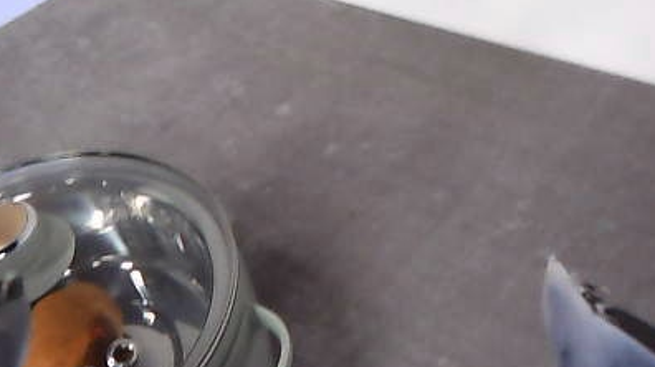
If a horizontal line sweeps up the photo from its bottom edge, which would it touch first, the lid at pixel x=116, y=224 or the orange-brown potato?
The orange-brown potato
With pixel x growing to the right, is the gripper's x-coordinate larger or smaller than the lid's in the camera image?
Larger
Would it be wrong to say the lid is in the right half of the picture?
Yes
